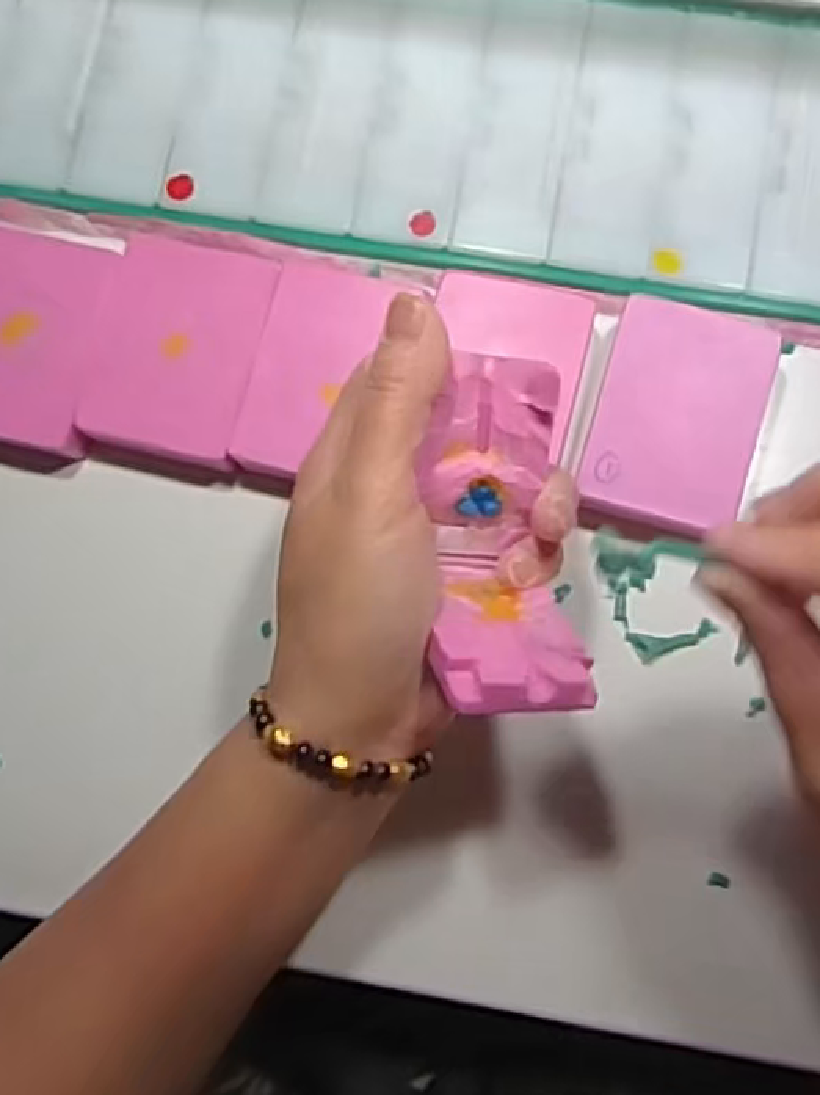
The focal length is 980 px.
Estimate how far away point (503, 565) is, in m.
0.266
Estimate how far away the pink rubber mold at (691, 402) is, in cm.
35.2
